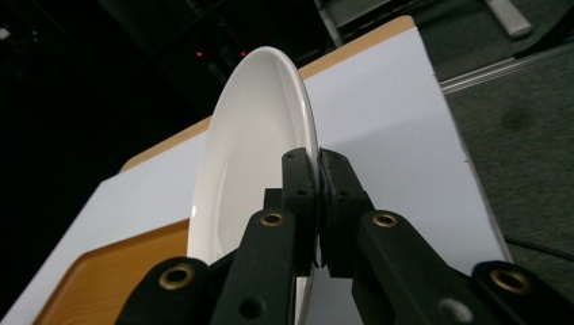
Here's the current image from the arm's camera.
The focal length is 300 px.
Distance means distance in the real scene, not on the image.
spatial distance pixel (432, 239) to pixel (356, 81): 24.2 centimetres.
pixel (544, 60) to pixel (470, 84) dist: 23.3 centimetres.
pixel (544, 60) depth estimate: 105.2 centimetres.
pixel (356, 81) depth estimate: 38.4 centimetres.
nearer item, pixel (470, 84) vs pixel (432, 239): Pixel (432, 239).
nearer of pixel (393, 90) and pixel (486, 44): Pixel (393, 90).
